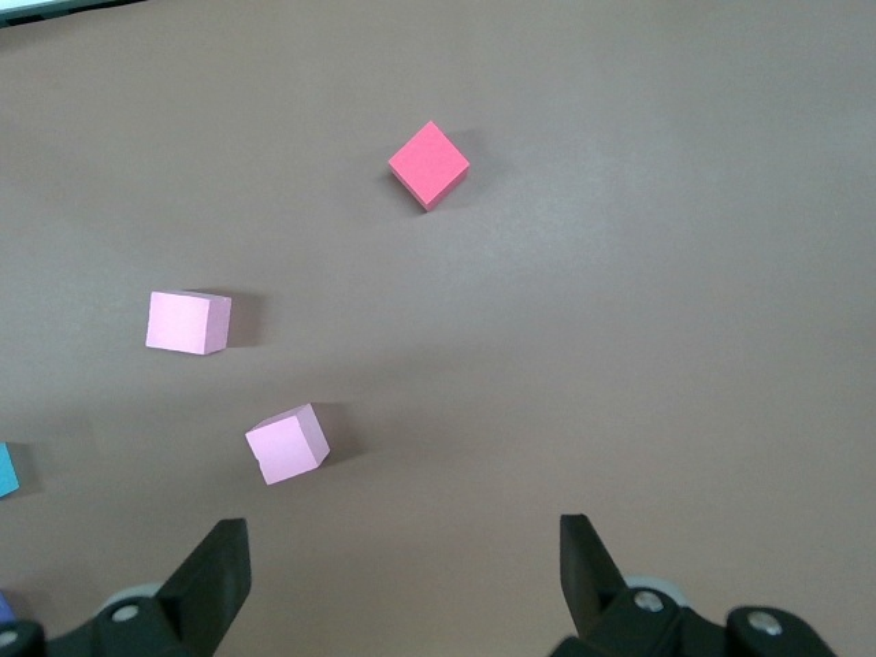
Fingers open to 18cm. Is the pink cube at column 288, row 444 too wide for them? Nope.
For the pink cube at column 288, row 444, the stationary target, which direction must the pink block at column 430, row 167 be moved horizontally in the image? Left.
width of the pink block at column 430, row 167 more than 9.8cm? Nope.
